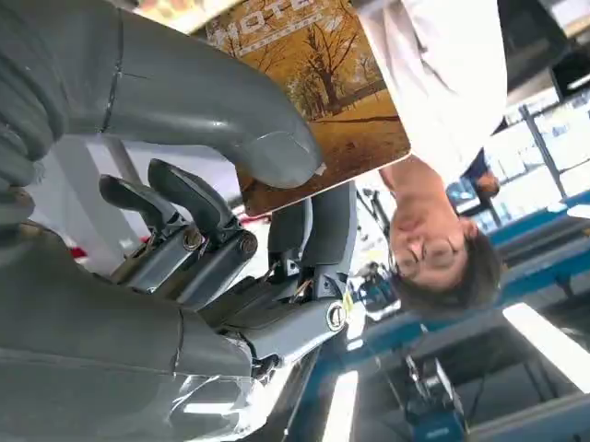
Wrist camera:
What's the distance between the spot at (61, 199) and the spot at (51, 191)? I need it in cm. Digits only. 4.2
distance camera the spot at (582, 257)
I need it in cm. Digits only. 376.2
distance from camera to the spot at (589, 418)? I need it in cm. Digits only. 205.1
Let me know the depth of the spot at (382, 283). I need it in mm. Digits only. 2228
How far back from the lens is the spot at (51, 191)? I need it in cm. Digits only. 134.3
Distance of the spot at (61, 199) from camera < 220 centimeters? Yes
